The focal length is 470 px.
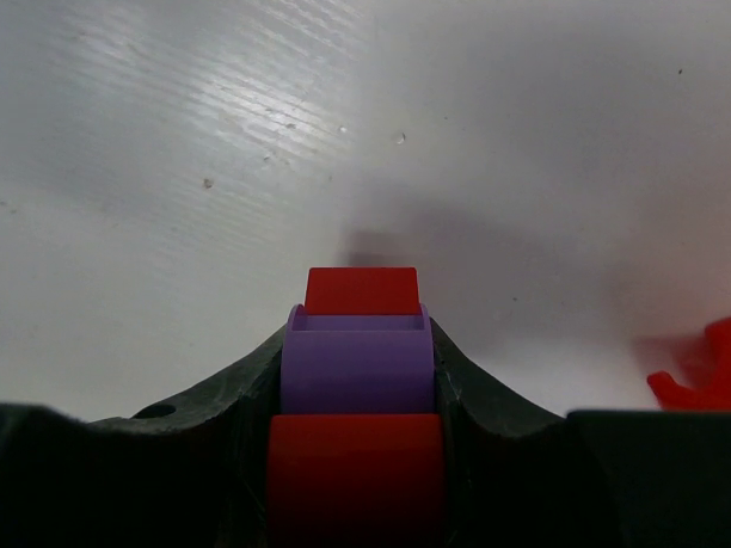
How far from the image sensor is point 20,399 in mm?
220

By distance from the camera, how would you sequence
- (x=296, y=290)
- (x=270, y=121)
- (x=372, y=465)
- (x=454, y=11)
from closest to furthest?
(x=372, y=465), (x=454, y=11), (x=270, y=121), (x=296, y=290)

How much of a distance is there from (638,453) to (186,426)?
0.06 meters

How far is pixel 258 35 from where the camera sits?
12.4 centimetres

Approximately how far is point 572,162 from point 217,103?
0.336 ft

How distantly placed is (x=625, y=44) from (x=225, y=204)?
0.12m

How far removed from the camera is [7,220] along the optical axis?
0.17 meters

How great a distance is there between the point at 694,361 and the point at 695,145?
78 mm

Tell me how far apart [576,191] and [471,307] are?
50mm

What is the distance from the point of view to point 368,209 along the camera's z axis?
0.479ft

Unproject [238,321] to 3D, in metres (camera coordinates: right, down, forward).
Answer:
(-0.047, 0.018, 0.177)

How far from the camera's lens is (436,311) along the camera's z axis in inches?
6.37

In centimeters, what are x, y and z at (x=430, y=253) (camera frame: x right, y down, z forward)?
(2.1, -0.7, 15.1)

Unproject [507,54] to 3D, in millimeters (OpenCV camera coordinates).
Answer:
(36, -56, 118)

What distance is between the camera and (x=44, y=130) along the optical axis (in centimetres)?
14.8

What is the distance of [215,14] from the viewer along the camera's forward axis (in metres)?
0.12

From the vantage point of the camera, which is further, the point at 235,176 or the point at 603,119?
the point at 235,176

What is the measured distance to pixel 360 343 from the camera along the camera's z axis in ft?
0.33

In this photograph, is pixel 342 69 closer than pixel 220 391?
No

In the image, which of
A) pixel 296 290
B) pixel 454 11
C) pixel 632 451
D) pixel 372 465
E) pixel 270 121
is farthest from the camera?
pixel 296 290

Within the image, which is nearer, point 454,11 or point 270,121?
point 454,11

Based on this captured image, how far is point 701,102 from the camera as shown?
0.12 m

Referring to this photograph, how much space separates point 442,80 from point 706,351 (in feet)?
0.42
